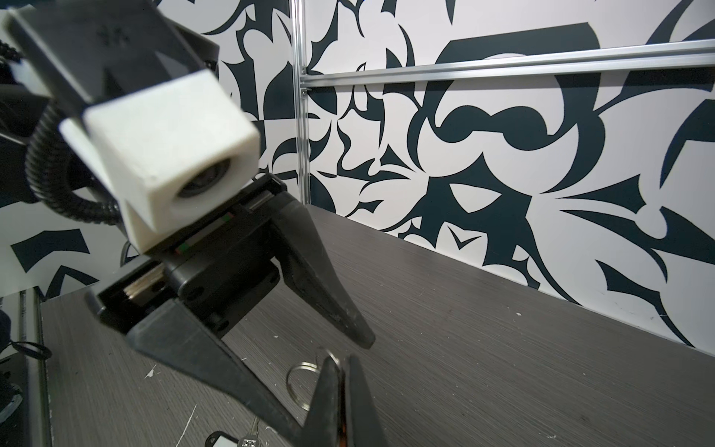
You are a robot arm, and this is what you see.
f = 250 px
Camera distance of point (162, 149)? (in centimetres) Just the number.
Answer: 5.0
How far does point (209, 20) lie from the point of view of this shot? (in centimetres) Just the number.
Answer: 60.8
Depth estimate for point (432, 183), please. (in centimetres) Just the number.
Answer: 65.0
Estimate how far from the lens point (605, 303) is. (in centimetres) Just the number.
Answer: 48.8
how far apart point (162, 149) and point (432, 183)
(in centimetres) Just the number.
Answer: 66.2
